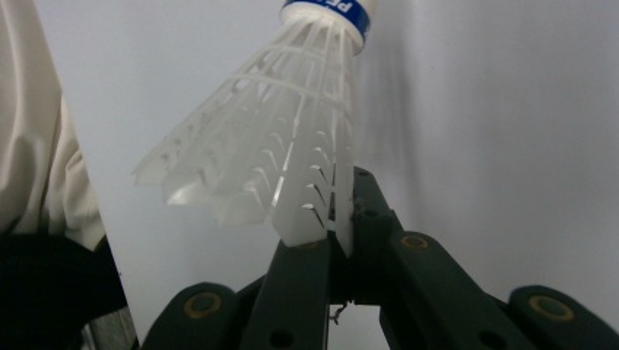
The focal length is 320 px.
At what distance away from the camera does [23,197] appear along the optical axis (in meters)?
0.234

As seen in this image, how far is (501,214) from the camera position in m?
0.139

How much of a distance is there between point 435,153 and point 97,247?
0.283 m

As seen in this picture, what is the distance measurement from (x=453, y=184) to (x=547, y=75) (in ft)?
0.182

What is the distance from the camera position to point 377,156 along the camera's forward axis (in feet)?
0.476

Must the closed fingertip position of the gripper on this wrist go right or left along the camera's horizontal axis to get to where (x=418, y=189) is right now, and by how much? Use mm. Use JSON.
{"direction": "right", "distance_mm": 41}

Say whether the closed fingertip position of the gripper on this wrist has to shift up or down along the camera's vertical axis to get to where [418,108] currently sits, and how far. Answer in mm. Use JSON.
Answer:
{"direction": "up", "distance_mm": 35}

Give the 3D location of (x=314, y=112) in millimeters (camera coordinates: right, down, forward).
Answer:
(1, -13, 66)

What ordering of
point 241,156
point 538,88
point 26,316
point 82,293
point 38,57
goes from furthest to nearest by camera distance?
point 82,293
point 26,316
point 38,57
point 538,88
point 241,156

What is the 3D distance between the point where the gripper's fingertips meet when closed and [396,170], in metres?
0.046

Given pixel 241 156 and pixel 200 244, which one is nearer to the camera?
pixel 241 156

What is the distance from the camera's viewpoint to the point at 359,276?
0.073 meters

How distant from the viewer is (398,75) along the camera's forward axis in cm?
13.6

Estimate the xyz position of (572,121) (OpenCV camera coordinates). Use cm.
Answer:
(10.6, -2.1, 12.6)

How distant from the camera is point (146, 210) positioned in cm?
17.8

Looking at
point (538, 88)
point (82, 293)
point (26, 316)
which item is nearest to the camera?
point (538, 88)

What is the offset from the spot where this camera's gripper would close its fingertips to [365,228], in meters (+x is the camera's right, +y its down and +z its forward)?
(0.004, 0.006, -0.039)

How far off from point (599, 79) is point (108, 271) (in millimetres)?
356

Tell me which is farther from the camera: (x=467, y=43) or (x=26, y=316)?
(x=26, y=316)

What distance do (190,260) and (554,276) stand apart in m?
0.180

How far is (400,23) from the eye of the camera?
131mm

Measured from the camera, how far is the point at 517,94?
128 mm

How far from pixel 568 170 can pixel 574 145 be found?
11 mm

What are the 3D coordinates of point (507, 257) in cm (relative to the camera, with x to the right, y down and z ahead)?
(9.0, 3.8, 14.3)

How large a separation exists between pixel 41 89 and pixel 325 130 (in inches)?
8.90

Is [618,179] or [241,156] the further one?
[618,179]

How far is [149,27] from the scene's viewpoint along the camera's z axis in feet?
0.503
